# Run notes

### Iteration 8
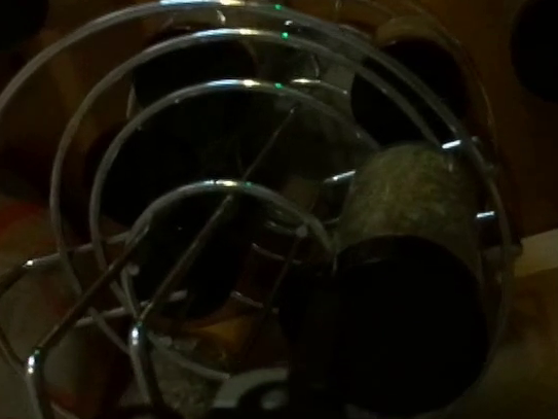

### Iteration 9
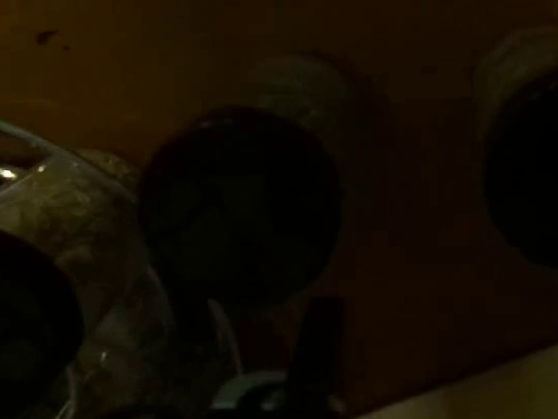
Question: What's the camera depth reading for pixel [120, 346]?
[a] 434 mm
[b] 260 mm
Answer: [b]

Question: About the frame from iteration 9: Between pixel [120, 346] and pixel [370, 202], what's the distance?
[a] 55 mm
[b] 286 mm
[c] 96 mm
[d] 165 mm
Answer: [c]

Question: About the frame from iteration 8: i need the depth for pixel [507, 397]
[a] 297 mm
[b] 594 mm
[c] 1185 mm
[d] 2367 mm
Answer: [a]

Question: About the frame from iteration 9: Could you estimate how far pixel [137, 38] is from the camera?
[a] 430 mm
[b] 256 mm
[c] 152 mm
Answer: [b]

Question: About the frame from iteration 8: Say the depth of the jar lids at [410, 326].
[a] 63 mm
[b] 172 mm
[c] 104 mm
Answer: [b]

